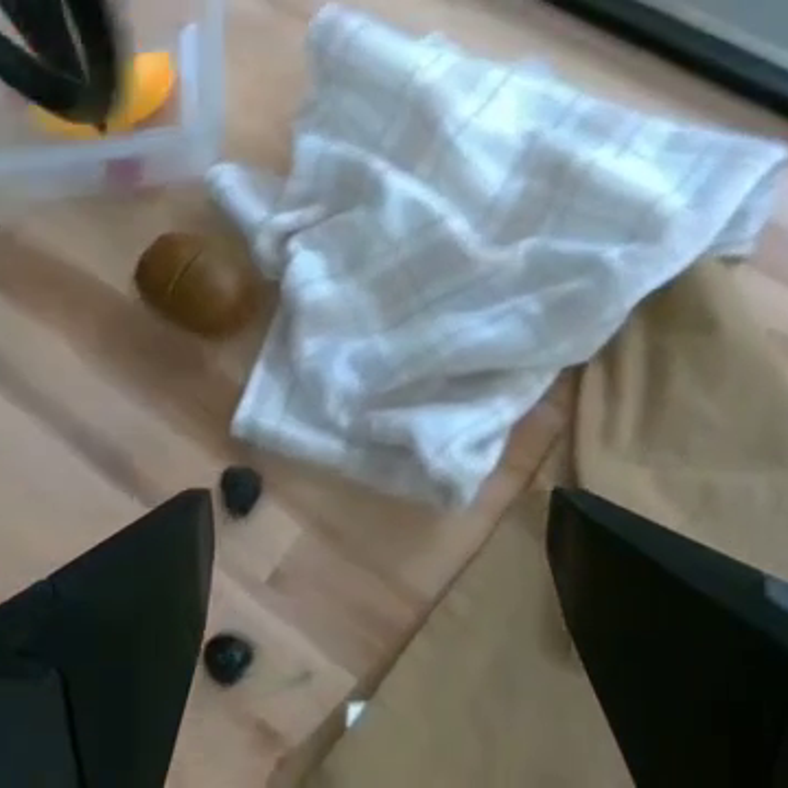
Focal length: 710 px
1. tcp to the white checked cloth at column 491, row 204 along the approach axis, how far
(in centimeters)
29.1
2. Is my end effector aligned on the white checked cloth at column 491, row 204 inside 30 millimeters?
No
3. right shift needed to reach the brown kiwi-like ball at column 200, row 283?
No
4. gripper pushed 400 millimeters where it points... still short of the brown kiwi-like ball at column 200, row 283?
No
